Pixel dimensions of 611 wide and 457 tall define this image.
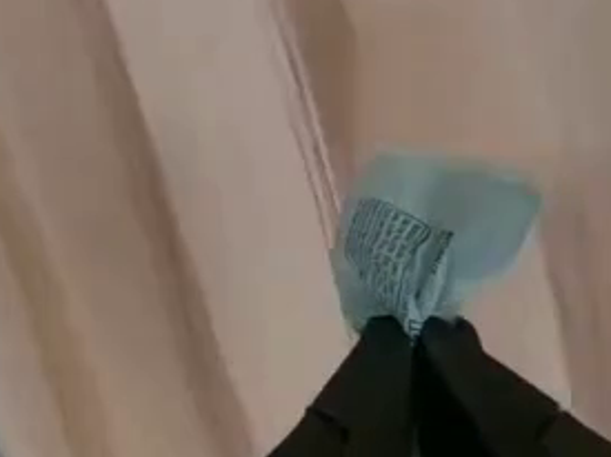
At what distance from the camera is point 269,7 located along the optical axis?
6.30 inches

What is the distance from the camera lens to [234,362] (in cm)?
19.7

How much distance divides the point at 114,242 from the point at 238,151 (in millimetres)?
48

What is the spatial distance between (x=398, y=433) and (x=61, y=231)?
0.508 ft

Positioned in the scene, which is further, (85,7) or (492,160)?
(85,7)

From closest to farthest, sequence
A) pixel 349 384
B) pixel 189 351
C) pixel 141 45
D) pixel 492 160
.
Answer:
pixel 349 384
pixel 492 160
pixel 141 45
pixel 189 351

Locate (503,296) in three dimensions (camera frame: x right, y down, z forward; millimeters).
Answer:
(45, 16, 163)

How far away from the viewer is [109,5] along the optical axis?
174mm

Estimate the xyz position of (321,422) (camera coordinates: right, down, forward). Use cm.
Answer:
(0.2, 1.9, 7.2)

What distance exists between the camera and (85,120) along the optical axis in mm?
188

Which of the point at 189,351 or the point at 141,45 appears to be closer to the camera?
the point at 141,45

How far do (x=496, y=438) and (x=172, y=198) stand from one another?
133 millimetres

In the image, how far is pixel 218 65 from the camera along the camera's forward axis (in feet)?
0.555

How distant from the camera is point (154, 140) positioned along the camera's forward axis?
182 mm

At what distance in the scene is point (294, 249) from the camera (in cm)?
17.8

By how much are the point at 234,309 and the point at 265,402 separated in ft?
0.092

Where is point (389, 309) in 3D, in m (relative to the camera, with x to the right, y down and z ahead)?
(0.013, 0.012, 0.106)

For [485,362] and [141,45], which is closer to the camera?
[485,362]

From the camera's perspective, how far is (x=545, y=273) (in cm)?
15.7

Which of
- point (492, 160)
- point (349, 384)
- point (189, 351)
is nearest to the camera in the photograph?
point (349, 384)

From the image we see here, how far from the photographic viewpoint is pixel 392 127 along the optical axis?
0.159m

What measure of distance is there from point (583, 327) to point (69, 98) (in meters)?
0.137
